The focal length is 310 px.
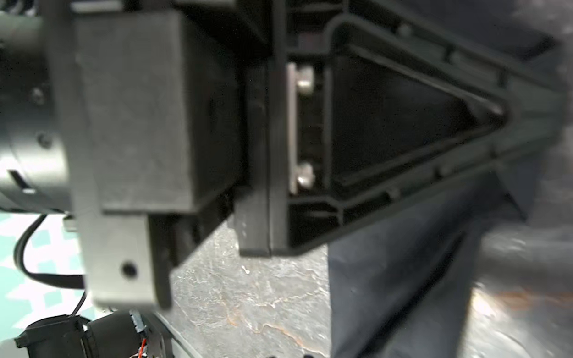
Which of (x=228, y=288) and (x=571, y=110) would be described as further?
(x=228, y=288)

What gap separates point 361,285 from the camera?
138 millimetres

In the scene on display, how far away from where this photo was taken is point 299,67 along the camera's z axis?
0.235 feet

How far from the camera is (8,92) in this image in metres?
0.075

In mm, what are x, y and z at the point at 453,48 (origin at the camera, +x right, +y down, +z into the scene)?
(41, -30, 77)

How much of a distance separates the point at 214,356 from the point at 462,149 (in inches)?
11.07

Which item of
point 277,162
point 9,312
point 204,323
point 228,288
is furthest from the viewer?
point 9,312

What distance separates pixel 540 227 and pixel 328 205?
68 millimetres

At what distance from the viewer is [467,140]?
0.083 meters

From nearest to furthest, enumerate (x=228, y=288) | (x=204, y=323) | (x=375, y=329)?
(x=375, y=329) → (x=228, y=288) → (x=204, y=323)

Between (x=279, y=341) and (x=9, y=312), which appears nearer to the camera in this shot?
(x=279, y=341)

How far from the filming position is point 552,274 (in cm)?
9.1

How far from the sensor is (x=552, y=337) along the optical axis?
9.2cm

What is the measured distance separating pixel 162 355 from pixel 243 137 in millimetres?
396

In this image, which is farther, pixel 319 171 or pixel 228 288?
pixel 228 288

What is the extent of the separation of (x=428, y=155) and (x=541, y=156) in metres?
0.035

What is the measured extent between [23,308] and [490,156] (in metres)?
0.798

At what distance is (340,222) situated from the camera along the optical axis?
0.078m

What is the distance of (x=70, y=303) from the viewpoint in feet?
2.100

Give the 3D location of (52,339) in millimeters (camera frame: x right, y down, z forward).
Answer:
(-263, 170, 338)

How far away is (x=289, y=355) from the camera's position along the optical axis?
193mm

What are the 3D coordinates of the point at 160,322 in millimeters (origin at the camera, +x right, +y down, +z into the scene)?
(-162, 173, 384)
